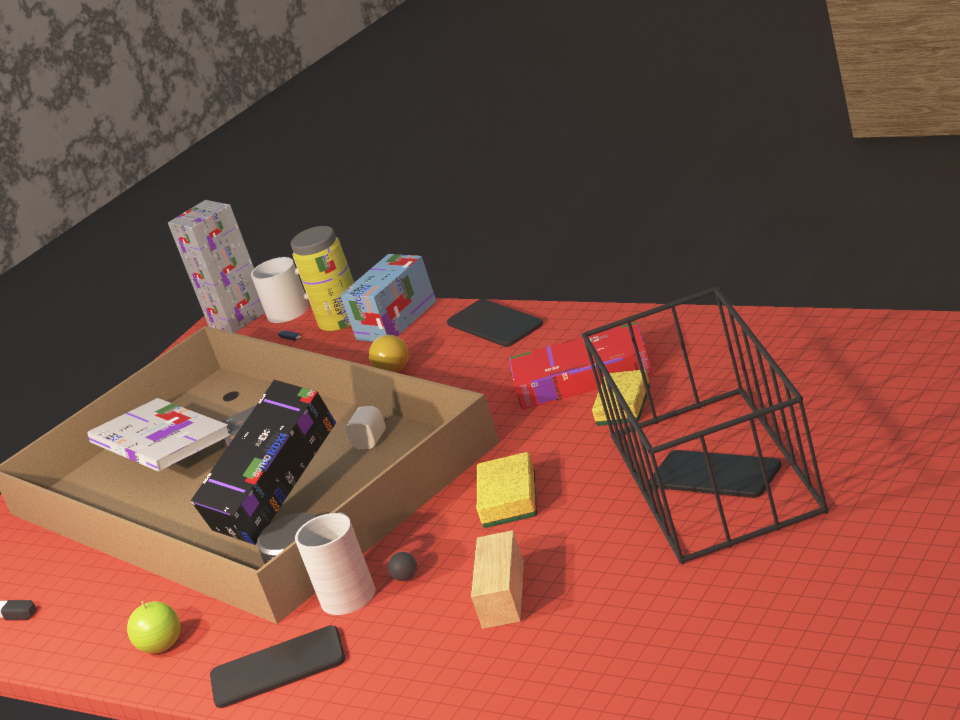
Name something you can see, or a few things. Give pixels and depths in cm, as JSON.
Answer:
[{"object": "box", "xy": [264, 461], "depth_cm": 232.7}]

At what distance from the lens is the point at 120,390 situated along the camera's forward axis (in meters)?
2.725

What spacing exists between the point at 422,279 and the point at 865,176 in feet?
5.667

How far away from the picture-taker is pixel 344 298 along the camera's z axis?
2770 millimetres

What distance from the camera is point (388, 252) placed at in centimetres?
459.2

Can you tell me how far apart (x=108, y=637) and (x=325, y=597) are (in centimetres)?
29.9

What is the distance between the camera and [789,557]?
205.3 cm

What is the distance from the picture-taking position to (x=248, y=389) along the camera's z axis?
9.054ft

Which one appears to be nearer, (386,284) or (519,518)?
(519,518)

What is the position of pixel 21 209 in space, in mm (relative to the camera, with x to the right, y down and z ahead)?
(-1274, -418, 5216)

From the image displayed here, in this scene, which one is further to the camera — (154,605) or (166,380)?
(166,380)

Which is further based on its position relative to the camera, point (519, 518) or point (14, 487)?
point (14, 487)

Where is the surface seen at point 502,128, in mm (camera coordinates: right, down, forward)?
(61, -628, 5090)

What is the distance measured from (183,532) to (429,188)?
8.264 feet

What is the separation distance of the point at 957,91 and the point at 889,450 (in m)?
2.237

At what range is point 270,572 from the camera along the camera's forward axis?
86.46 inches

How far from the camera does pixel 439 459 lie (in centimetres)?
236.2

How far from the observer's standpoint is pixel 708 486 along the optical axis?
86.62 inches
